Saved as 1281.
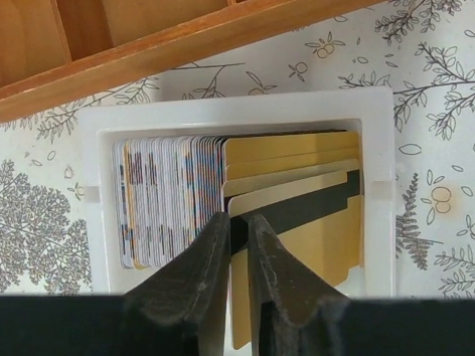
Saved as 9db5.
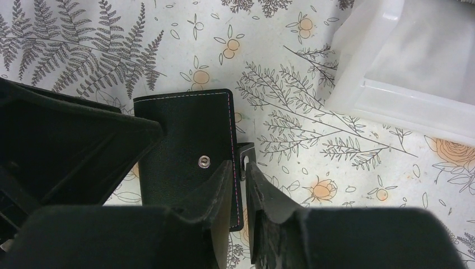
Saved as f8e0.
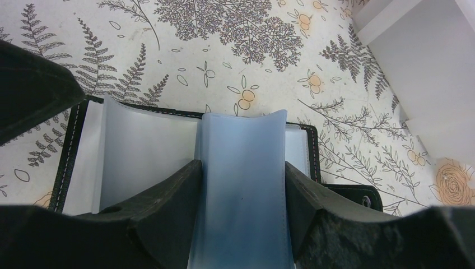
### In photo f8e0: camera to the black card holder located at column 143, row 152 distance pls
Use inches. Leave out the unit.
5.6

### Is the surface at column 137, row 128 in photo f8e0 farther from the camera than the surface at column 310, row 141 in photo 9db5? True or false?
False.

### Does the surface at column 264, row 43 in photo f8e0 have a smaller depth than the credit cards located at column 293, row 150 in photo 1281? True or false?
False.

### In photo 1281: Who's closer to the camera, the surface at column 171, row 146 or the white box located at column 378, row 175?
white box located at column 378, row 175

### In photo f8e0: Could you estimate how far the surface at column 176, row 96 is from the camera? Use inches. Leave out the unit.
6.4

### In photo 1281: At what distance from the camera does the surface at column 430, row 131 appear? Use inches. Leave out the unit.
8.3

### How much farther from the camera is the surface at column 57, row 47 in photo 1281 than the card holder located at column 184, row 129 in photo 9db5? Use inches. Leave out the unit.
3.2

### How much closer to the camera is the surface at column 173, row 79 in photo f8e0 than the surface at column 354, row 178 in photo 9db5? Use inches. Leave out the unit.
1.0

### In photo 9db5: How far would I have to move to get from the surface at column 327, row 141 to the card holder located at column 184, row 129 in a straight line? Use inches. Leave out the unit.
4.4

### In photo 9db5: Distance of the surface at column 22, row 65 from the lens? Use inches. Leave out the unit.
7.7

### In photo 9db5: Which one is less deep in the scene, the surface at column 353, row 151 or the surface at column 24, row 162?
surface at column 24, row 162

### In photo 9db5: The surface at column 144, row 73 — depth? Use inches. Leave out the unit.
7.7

